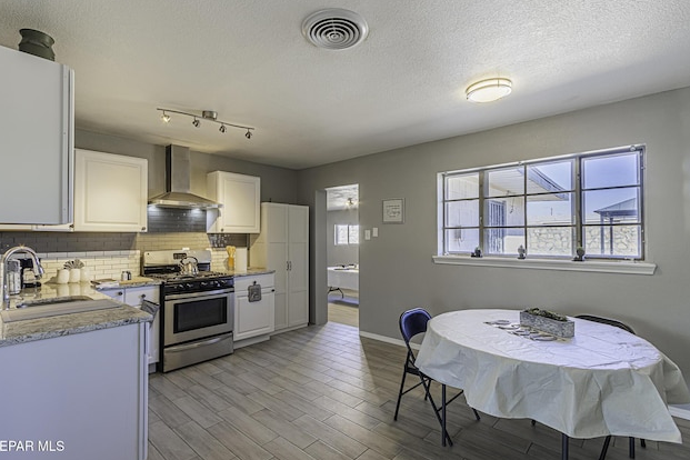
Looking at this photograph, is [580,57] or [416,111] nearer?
[580,57]

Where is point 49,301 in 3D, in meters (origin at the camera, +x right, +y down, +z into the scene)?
(-2.06, 0.50, 2.37)

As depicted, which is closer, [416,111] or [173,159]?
[416,111]

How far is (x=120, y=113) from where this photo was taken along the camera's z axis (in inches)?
121

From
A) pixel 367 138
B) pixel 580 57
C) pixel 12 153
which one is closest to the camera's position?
pixel 12 153

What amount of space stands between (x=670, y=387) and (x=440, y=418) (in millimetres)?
1325

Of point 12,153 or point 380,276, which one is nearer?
point 12,153

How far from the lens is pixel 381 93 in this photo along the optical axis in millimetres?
2715

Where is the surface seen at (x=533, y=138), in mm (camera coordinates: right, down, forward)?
(1808, -878, 3303)

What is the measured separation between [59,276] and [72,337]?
6.68 feet

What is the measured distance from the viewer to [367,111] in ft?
10.2

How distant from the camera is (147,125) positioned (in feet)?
11.1

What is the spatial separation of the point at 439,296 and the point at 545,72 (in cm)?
243

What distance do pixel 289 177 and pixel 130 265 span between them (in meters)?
2.64

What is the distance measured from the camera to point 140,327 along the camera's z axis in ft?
6.32

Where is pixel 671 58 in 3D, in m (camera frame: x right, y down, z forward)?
(2.06, -1.08, 2.18)

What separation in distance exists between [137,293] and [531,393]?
3.36 meters

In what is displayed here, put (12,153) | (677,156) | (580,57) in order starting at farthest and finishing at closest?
(677,156)
(580,57)
(12,153)

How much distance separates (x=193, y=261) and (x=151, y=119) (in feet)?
5.76

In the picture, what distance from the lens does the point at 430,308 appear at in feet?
13.2

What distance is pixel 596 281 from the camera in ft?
9.67

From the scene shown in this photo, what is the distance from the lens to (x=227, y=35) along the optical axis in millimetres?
1908

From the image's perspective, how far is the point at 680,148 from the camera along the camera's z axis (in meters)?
2.61
